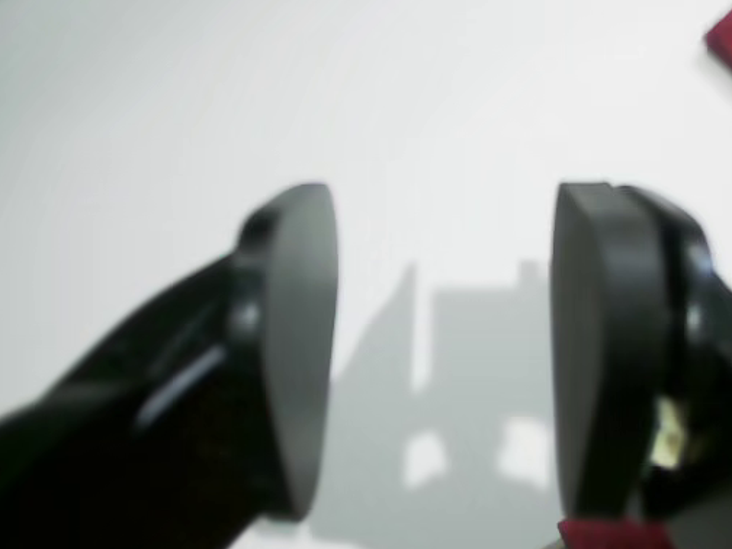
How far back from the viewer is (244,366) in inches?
3.46

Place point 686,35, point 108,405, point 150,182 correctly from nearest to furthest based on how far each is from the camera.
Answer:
point 108,405
point 686,35
point 150,182

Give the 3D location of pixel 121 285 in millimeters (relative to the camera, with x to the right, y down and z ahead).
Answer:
(-96, 5, 332)

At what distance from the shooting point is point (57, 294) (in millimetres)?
348

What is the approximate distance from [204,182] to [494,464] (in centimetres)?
16.3

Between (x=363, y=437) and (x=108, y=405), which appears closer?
(x=108, y=405)

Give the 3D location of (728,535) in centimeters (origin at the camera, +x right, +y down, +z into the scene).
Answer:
(4.0, 2.9, 8.2)

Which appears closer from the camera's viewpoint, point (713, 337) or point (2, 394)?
point (713, 337)

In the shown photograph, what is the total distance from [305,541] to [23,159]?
0.727 ft

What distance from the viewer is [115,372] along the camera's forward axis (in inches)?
3.32

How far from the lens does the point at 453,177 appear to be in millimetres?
272

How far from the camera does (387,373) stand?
0.266 meters

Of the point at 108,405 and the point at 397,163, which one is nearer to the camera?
the point at 108,405

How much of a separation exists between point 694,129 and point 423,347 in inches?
4.38

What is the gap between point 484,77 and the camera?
27.5 centimetres

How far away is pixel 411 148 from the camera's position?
0.283 m

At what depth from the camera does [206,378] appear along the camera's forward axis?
3.39 inches

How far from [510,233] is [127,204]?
16.8cm

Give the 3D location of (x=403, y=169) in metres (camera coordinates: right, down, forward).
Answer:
(0.014, -0.037, 0.283)

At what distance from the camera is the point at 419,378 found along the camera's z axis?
26.1 centimetres

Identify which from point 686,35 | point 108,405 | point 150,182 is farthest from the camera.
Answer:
point 150,182

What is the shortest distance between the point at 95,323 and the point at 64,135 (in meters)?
0.091

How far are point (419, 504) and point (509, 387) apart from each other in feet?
0.156
